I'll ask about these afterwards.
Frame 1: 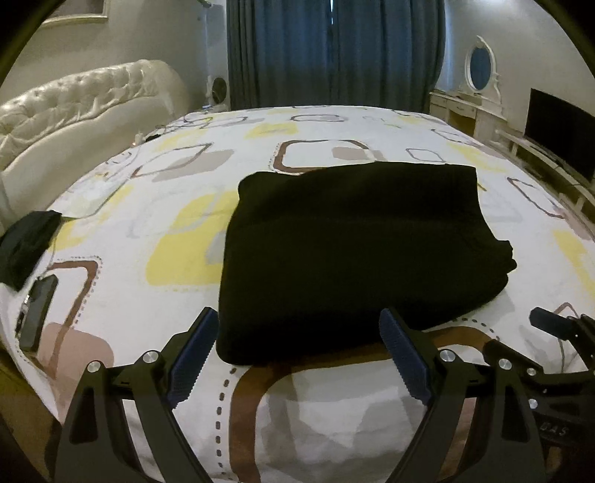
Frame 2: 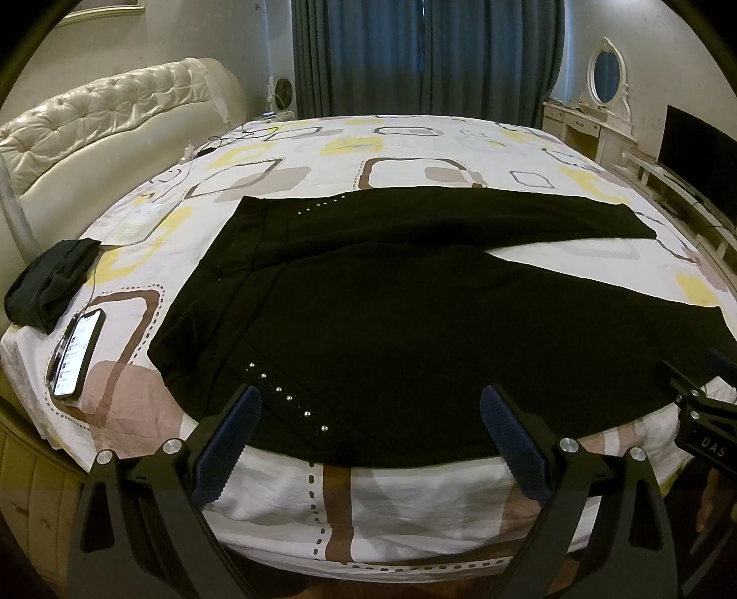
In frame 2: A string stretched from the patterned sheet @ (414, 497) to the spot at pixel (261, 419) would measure 0.12 m.
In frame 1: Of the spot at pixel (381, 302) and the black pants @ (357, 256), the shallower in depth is the spot at pixel (381, 302).
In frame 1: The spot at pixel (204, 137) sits 0.77 m from the camera.
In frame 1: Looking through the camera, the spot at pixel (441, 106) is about 2.04 m away.
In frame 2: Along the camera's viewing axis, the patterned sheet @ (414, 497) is 0.16 m out.
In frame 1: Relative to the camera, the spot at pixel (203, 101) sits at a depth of 2.01 m.
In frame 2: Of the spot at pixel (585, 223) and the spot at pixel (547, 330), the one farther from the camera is the spot at pixel (585, 223).
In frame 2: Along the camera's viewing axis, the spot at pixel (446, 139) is 0.82 m out.
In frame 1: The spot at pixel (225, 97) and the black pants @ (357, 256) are 3.01 m apart.
